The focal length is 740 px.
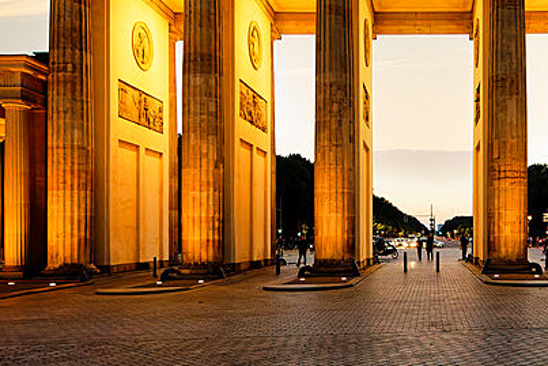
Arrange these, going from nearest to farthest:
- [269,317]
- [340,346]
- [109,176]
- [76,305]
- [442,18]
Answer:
[340,346] < [269,317] < [76,305] < [109,176] < [442,18]

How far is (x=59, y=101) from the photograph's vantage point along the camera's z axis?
29586 mm

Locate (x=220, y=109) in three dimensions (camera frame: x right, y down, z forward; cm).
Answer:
(-204, -297, 3027)

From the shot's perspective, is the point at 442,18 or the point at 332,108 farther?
the point at 442,18

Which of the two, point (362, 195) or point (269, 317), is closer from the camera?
point (269, 317)

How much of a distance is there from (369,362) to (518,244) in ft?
55.1

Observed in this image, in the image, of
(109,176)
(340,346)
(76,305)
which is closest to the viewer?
(340,346)

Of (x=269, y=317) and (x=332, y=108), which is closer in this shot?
(x=269, y=317)

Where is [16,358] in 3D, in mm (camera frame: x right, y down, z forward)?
(-3848, 2633, 12764)

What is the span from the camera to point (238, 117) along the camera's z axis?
109 feet

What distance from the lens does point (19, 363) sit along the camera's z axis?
1225 centimetres

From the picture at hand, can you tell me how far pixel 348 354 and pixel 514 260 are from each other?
1598 cm

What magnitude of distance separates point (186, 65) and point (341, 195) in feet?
25.2

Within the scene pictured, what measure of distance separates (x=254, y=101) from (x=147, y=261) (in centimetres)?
885

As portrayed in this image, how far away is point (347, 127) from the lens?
2842cm

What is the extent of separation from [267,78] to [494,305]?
2402cm

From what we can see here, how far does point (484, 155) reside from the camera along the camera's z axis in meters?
29.1

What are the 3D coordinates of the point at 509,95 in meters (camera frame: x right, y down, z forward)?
(8.69, -3.18, 26.39)

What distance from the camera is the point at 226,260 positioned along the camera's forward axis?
30231mm

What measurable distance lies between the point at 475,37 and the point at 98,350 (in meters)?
29.7

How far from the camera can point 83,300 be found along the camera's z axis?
2268cm

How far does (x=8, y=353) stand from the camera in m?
13.3

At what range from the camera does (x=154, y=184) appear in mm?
37031
